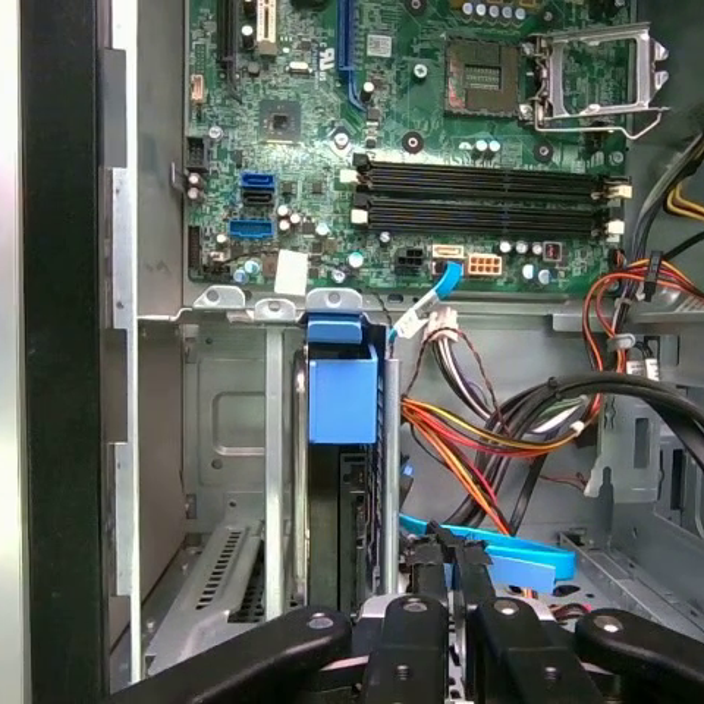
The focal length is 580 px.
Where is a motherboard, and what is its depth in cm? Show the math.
Pixel: (363, 138)
Edges: (185, 148), (625, 148)
Size in the image = 625 − 185 = 440 px
True size ≈ 24.7 cm
Depth = focal length × true size ÷ size in the image = 580 × 24.7 ÷ 440 = 32.6 cm
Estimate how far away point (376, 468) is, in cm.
19.3
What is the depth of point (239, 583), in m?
0.249
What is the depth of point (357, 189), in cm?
31.3
